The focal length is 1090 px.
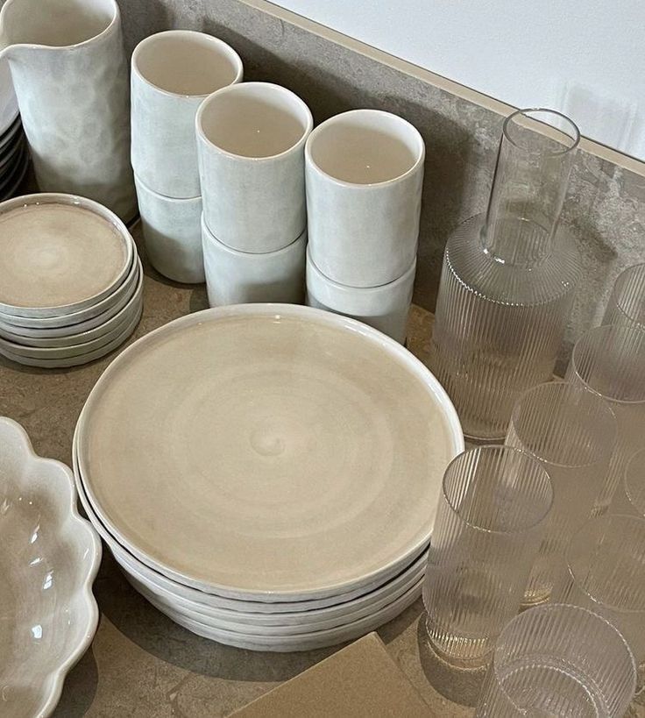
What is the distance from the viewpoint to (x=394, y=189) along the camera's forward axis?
2.48 feet

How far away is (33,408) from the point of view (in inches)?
34.5

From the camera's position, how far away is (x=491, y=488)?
2.28 feet

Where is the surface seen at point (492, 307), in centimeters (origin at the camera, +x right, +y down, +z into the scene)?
(12, -4, 78)

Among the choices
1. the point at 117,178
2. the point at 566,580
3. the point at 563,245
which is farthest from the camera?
the point at 117,178

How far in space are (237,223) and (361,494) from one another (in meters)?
0.23

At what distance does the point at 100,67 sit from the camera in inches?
35.1

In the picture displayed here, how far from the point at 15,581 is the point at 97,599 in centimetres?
6

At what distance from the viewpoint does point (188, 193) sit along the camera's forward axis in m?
0.90

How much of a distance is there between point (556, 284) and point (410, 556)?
224mm

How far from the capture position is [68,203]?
94 centimetres

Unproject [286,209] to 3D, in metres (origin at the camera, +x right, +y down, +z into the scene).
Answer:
(-0.03, -0.11, 0.82)

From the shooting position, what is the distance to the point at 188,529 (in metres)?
0.73

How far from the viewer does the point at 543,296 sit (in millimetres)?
776

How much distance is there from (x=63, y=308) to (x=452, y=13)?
369 mm

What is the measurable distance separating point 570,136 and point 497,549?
11.5 inches

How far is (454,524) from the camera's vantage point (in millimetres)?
652

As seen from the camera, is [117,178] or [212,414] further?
[117,178]

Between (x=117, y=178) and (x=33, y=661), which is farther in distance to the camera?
(x=117, y=178)

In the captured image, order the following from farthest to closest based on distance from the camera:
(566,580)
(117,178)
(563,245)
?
(117,178), (563,245), (566,580)

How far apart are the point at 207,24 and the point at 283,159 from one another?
216mm

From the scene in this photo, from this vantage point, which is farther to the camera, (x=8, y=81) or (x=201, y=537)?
(x=8, y=81)

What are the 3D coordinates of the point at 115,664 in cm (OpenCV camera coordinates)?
(-14, 20, 73)
